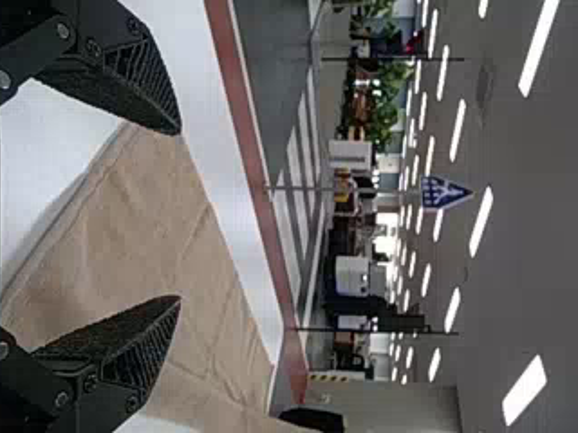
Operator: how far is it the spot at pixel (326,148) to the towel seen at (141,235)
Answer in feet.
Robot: 26.9 feet.
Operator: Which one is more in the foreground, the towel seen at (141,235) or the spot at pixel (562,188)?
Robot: The towel seen at (141,235).
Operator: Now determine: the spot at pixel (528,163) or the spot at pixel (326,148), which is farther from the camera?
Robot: The spot at pixel (326,148).
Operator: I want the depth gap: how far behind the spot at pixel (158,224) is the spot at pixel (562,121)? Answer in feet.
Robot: 8.7 feet.
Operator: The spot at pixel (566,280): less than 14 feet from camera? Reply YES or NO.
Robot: YES.
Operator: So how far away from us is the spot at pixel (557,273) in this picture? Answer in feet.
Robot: 10.5 feet.
